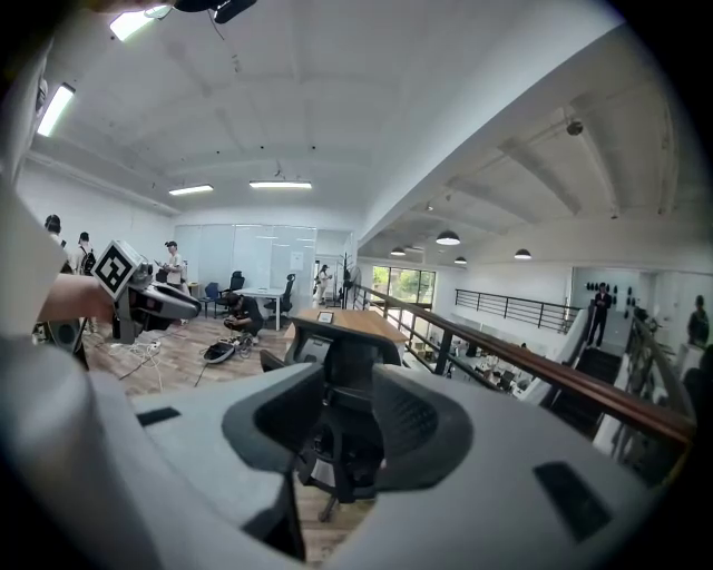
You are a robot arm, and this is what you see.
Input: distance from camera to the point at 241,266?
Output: 391.9 centimetres
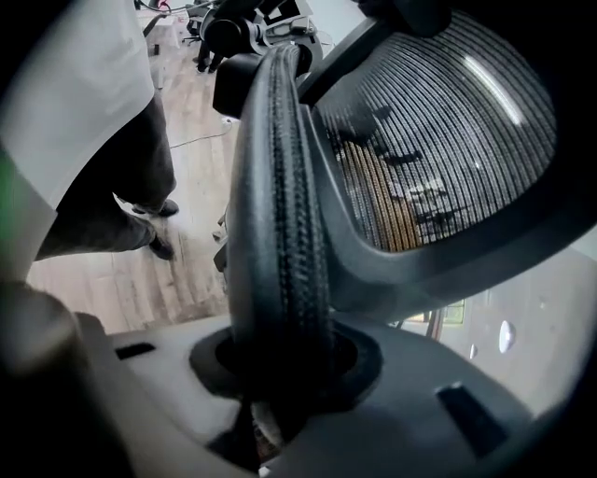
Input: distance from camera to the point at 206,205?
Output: 96.6 centimetres
